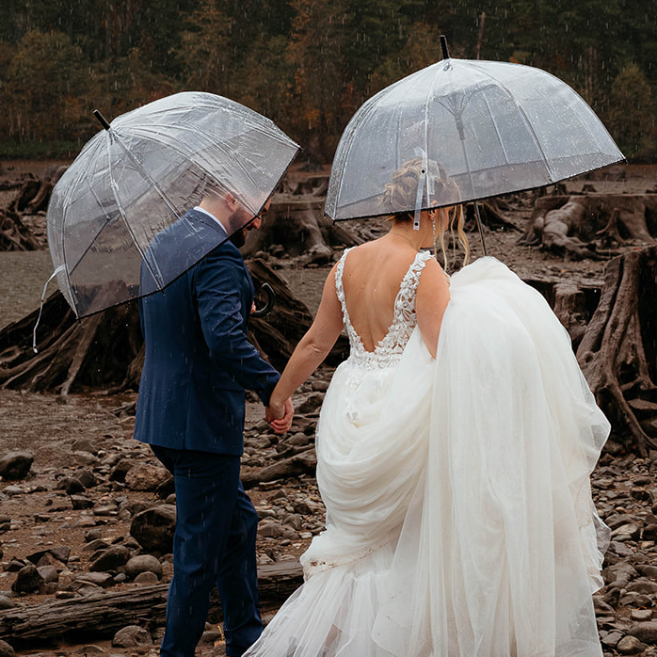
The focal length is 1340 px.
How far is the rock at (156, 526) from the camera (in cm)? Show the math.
Opposite edges: (157, 505), (157, 555)
Real size ≈ 25.7 cm
Apparent size = 555 - 505 = 50 px
Depth = focal length × real size / apparent size = 1340 × 25.7 / 50 = 688.8 cm
